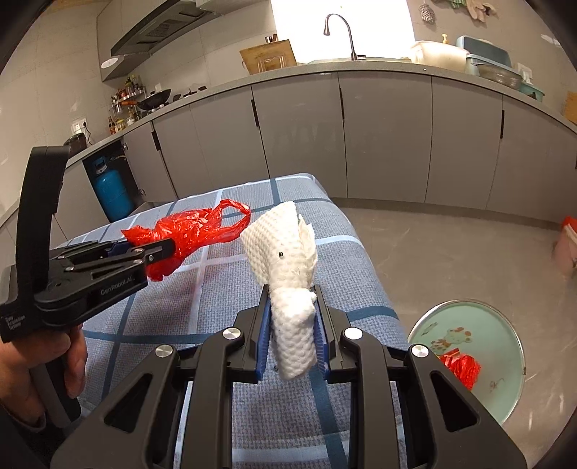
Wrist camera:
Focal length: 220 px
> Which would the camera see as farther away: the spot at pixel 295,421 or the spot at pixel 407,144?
spot at pixel 407,144
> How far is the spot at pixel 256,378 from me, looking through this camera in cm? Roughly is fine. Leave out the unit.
6
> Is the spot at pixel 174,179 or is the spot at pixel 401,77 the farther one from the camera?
spot at pixel 174,179
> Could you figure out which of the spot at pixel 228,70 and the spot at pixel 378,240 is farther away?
spot at pixel 228,70
